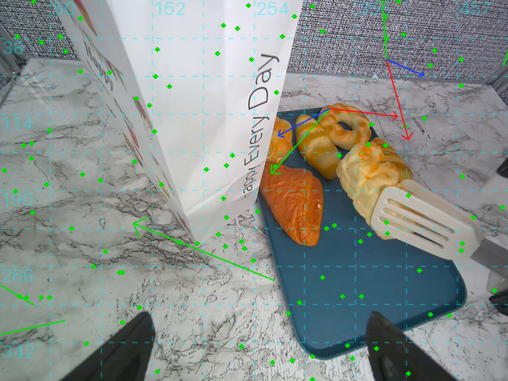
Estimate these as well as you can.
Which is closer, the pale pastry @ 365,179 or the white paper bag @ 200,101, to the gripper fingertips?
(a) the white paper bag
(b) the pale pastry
a
